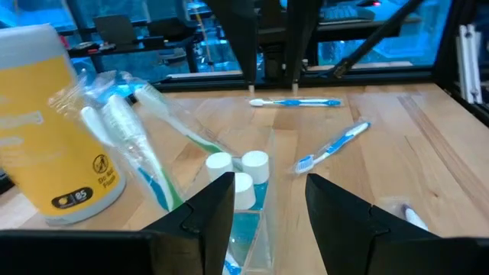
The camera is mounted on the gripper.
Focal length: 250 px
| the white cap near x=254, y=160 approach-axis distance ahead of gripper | 92 mm |
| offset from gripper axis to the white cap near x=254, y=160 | left by 4 mm and down by 31 mm |
